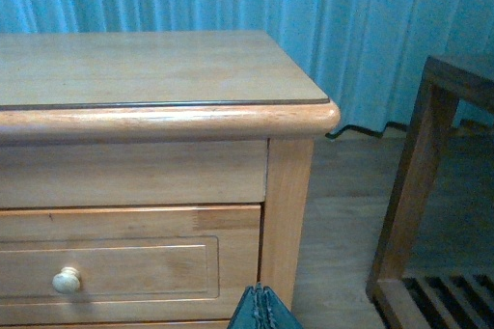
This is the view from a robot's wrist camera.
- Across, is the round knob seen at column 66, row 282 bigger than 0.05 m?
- no
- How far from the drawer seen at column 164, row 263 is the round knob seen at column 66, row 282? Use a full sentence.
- Measured point to point, the round knob seen at column 66, row 282 and the drawer seen at column 164, row 263 are 0.094 m apart.
